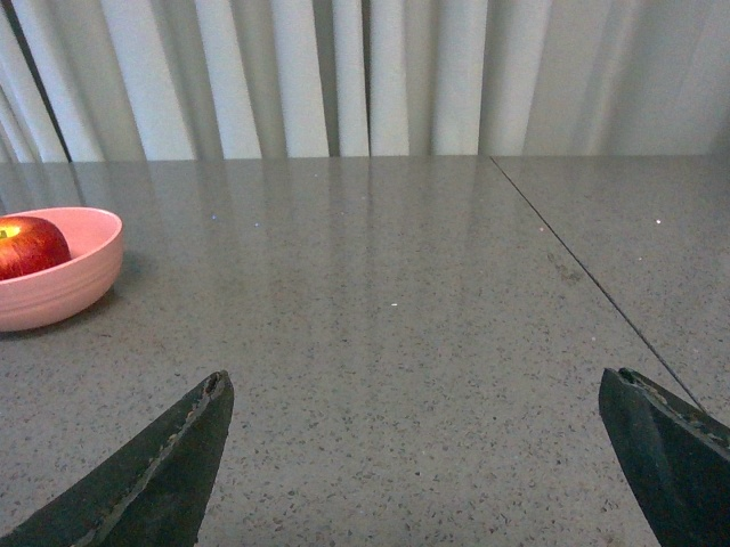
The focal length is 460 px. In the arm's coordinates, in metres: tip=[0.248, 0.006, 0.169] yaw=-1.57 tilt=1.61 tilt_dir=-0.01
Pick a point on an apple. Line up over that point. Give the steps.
Apple: at (34, 245)
Going straight down, the gripper lands: below the picture
Offset right in the picture ≈ -0.251 m
Offset up in the picture ≈ 0.222 m
Picture right, in the arm's axes = (cos(yaw), sin(yaw)) = (cos(-1.57), sin(-1.57)) = (0.001, -1.000)
Picture up, in the arm's axes = (-sin(yaw), cos(yaw)) = (1.000, 0.001)
Move = offset right × picture right + offset up × picture up = -0.251 × (0.001, -1.000) + 0.222 × (1.000, 0.001) = (0.222, 0.251) m
New position = tip + move = (0.248, 0.006) + (0.222, 0.251) = (0.470, 0.257) m
Distance to move = √(0.222² + 0.251²) = 0.335 m
Lined up before moving (within 0.02 m)? 0.335 ≥ 0.02, so no
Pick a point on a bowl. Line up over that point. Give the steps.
Bowl: at (39, 299)
Going straight down, the gripper lands: below the picture
Offset right in the picture ≈ -0.225 m
Offset up in the picture ≈ 0.178 m
Picture right, in the arm's axes = (cos(yaw), sin(yaw)) = (cos(-1.57), sin(-1.57)) = (0.001, -1.000)
Picture up, in the arm's axes = (-sin(yaw), cos(yaw)) = (1.000, 0.001)
Move = offset right × picture right + offset up × picture up = -0.225 × (0.001, -1.000) + 0.178 × (1.000, 0.001) = (0.178, 0.225) m
New position = tip + move = (0.248, 0.006) + (0.178, 0.225) = (0.426, 0.231) m
Distance to move = √(0.178² + 0.225²) = 0.287 m
Lined up before moving (within 0.02 m)? 0.287 ≥ 0.02, so no
